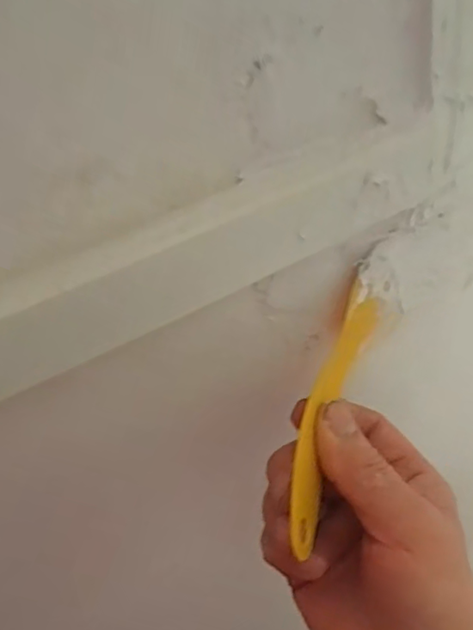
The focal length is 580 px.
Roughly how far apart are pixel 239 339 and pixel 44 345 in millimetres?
71

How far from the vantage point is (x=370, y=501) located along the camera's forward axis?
0.613ft

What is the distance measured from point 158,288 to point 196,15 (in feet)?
0.207

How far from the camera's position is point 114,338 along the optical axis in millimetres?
174

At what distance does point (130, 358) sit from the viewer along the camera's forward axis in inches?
7.34

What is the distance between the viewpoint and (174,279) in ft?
0.568

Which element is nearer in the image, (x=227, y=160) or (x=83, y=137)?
(x=83, y=137)

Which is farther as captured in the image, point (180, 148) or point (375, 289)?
point (375, 289)

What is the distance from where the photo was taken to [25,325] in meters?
0.159

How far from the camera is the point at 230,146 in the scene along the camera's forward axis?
0.585 feet

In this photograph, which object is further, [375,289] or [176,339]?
[375,289]

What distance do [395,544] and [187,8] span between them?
0.509ft

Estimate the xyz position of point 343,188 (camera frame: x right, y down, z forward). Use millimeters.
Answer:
(34, -35, 185)

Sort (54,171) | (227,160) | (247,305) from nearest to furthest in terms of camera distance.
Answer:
(54,171)
(227,160)
(247,305)

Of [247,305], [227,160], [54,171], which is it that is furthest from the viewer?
[247,305]

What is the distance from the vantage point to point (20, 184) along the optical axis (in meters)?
0.157

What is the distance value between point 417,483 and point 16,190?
6.09 inches

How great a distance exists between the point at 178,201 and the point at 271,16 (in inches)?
1.96

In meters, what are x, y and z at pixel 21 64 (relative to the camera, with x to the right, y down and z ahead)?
(-0.041, -0.048, 0.148)

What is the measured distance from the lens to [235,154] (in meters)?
0.180

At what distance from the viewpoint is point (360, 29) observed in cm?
17.7

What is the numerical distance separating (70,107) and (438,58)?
0.338 ft

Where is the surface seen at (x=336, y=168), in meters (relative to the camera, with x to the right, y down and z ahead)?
(0.031, -0.040, 0.182)
